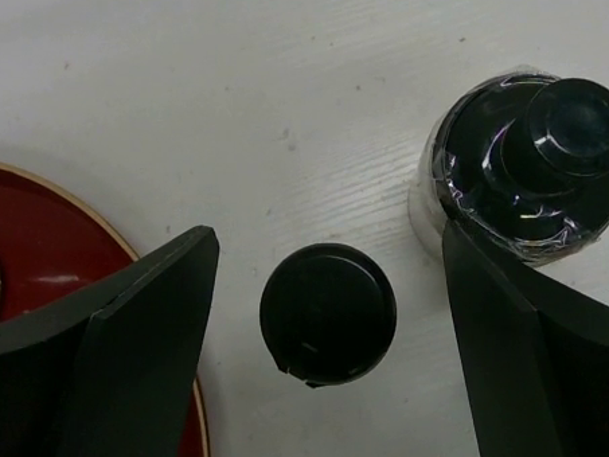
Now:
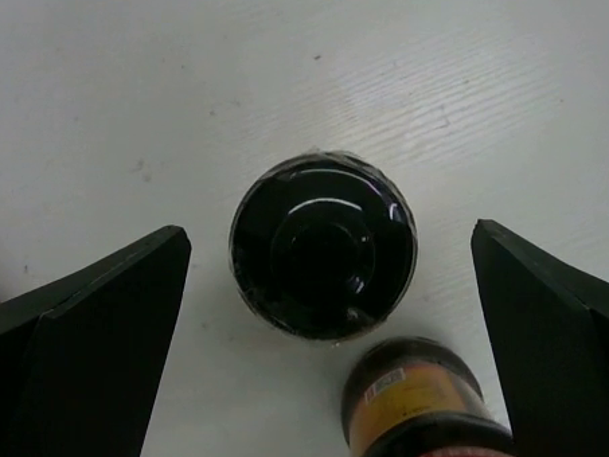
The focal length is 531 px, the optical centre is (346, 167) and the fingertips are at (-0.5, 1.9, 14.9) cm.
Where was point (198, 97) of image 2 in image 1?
[344, 72]
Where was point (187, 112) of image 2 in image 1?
[333, 85]
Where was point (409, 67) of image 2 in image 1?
[553, 52]
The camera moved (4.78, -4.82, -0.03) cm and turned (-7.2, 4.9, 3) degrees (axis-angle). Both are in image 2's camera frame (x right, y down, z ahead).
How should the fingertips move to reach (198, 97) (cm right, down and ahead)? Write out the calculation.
Match in image 1: (344, 72)
Lens distortion: small
Corrected for the turn = (344, 72) rotated by (7.2, -4.9, -3) degrees = (291, 2)
Shift in y = 2 - 97 = -95 px
Pixels from centre = 2 - 167 = -165 px
Depth = (focal length * move down - pixels from centre * move ahead) / shift = (531 * (-4.82) - (-165) * (-0.03)) / (-95) = (-2559.42 - 4.95) / (-95) = -2564.37 / (-95) = 27.0 cm
Right of the camera = (x - centre x) * depth / focal length = (198 - 346) * 27.0 / 531 = -7.5 cm
Down from the camera = (y - centre y) * depth / focal length = (97 - 167) * 27.0 / 531 = -3.6 cm
Offset = (right, down, depth) - fingertips = (-7.5, -3.6, 27.0) - (-0.5, 1.9, 14.9) = (-7.0, -5.5, 12.1) cm
Would the fingertips close on that exact spot? no
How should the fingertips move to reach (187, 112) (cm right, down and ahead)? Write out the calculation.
Match in image 1: (333, 85)
Lens distortion: small
Corrected for the turn = (333, 85) rotated by (7.2, -4.9, -3) degrees = (280, 16)
Shift in y = 16 - 112 = -96 px
Pixels from centre = 16 - 167 = -151 px
Depth = (focal length * move down - pixels from centre * move ahead) / shift = (531 * (-4.82) - (-151) * (-0.03)) / (-96) = (-2559.42 - 4.53) / (-96) = -2563.95 / (-96) = 26.7 cm
Right of the camera = (x - centre x) * depth / focal length = (187 - 346) * 26.7 / 531 = -8.0 cm
Down from the camera = (y - centre y) * depth / focal length = (112 - 167) * 26.7 / 531 = -2.8 cm
Offset = (right, down, depth) - fingertips = (-8.0, -2.8, 26.7) - (-0.5, 1.9, 14.9) = (-7.5, -4.7, 11.8) cm
Would the fingertips close on that exact spot? no
